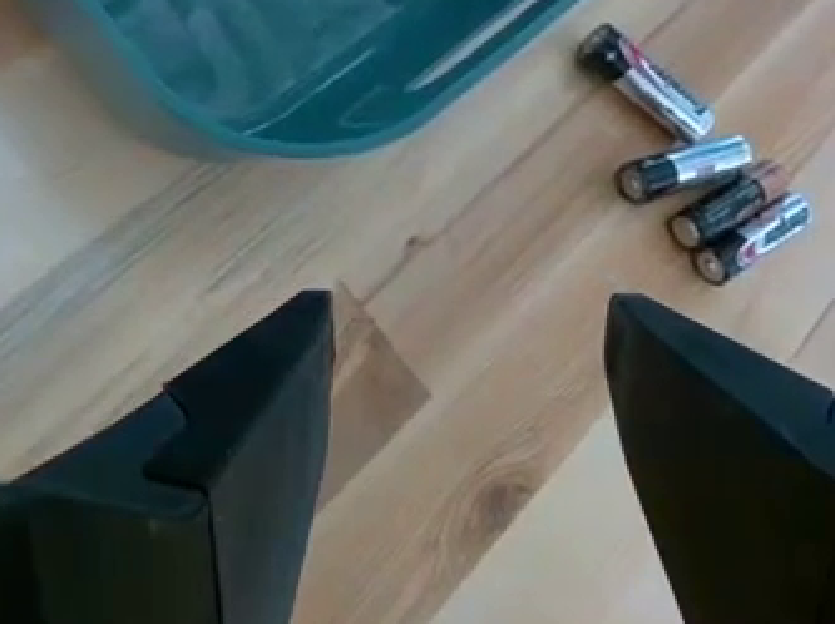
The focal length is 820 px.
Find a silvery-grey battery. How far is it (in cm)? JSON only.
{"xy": [613, 58], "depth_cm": 25.4}
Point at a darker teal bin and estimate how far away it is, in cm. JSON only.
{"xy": [284, 11], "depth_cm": 21.4}
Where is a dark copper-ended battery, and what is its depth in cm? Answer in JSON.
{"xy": [730, 204], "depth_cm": 26.4}
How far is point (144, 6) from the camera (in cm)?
19.8
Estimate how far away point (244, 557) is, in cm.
6.8
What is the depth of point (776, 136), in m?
0.298
